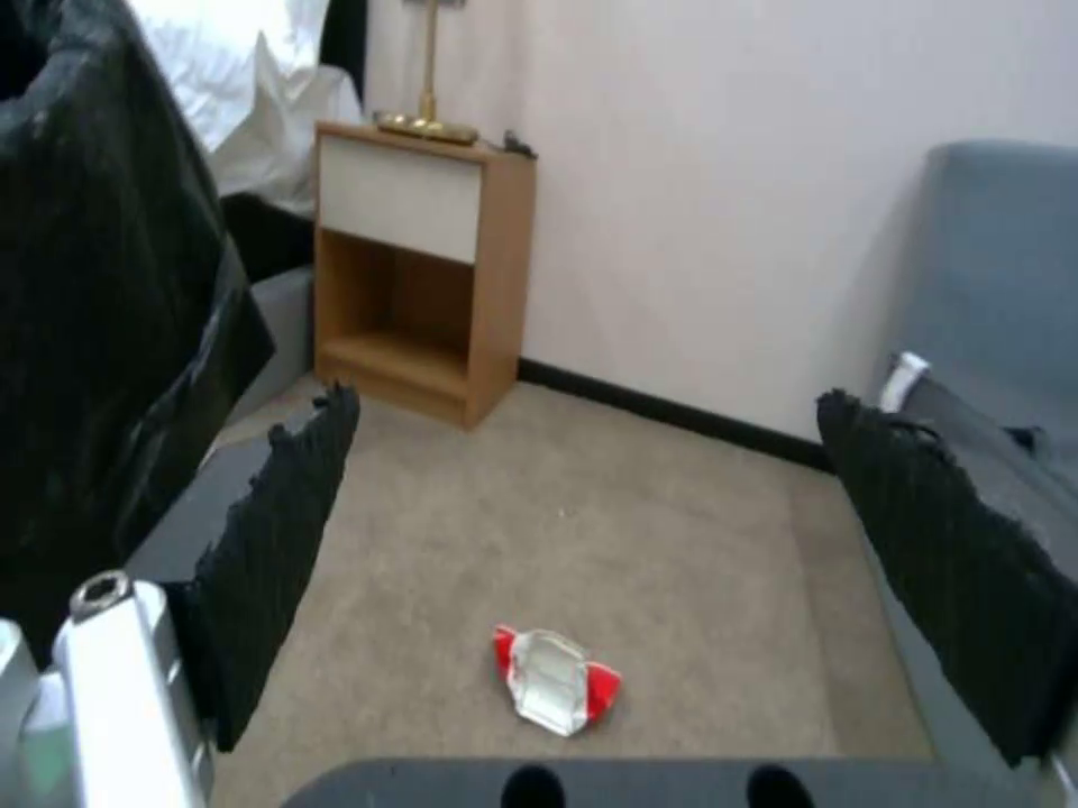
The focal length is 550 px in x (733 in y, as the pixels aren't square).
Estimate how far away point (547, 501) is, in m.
1.016
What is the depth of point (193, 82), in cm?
84.8
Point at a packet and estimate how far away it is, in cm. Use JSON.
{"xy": [554, 679], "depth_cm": 63.4}
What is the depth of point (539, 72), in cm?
131.8
